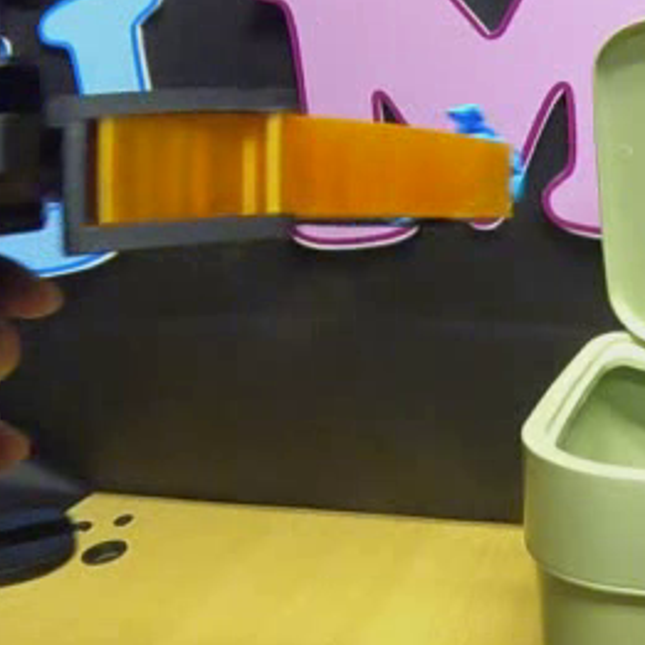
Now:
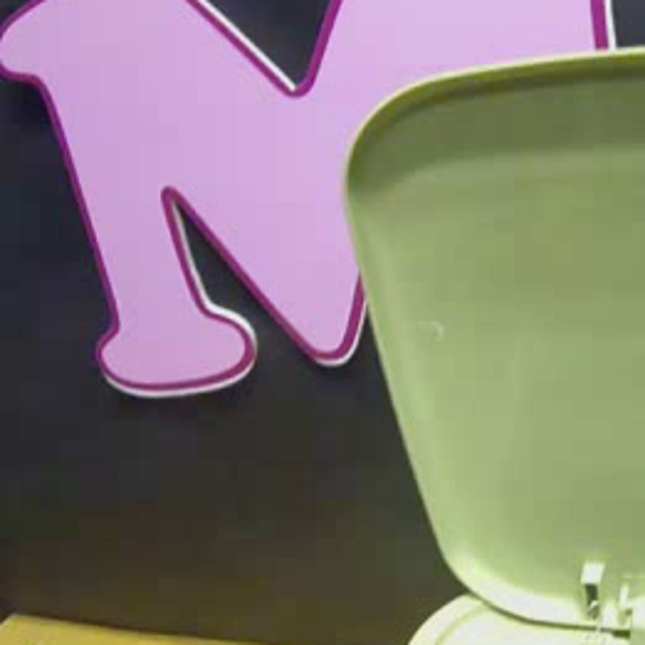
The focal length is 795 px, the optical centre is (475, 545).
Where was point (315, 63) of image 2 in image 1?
[506, 20]
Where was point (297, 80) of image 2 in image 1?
[493, 29]
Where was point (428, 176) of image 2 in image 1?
[640, 69]
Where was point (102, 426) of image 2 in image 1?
[266, 283]
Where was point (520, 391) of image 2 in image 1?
out of view
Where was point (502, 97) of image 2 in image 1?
out of view
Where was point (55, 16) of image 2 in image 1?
out of view
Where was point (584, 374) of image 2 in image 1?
out of view
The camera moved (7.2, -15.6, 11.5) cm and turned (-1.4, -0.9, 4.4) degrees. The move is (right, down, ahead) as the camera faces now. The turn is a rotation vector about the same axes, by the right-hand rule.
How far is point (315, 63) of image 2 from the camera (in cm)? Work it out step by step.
Same point in image 1: (506, 20)
Lens distortion: too large to triangulate
Depth by eye ≈ 29.9 cm
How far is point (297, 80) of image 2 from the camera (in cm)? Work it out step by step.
Same point in image 1: (493, 29)
Lens distortion: too large to triangulate
Depth by eye ≈ 30.6 cm
